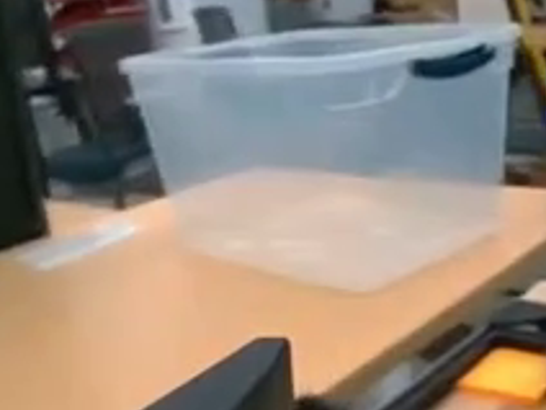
Q1. Distance of the spot at pixel (x=65, y=140) from the lens (meters)? Answer in a sentence.
A1. The depth is 3.701 m.

Q2. Give me the depth of the spot at pixel (x=436, y=302). Use meters. Tell me briefly.
A2. 0.898 m or so.

Q3. How much farther than the spot at pixel (x=235, y=346) is the spot at pixel (x=163, y=99) from the camera (meters)? Tell me briefly.
A3. by 0.258 m

Q4. Depth check: which is nearer the camera, the spot at pixel (x=135, y=184) or the spot at pixel (x=315, y=253)? Tell me briefly.
A4. Should be the spot at pixel (x=315, y=253).

Q5. So how far away from us is the spot at pixel (x=490, y=266) in this picture (meters)? Tell me briefly.
A5. Around 0.982 m.

Q6. Not the pixel distance, the real one: how far is the spot at pixel (x=436, y=302) from the spot at pixel (x=65, y=140) (meters)? Answer in a sentence.
A6. I get 3.007 m.

